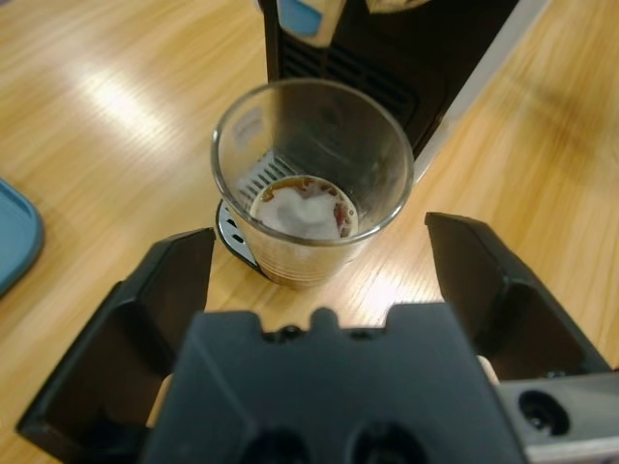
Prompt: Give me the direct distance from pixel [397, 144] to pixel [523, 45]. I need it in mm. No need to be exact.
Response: About 354 millimetres.

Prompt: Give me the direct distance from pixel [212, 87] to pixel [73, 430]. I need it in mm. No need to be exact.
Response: About 261 millimetres.

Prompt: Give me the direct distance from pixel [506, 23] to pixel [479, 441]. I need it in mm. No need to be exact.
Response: About 103 millimetres.

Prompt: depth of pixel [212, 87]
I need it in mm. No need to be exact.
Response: The camera is 244 millimetres from pixel [212, 87].

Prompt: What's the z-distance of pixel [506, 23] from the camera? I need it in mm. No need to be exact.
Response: Approximately 79 millimetres.

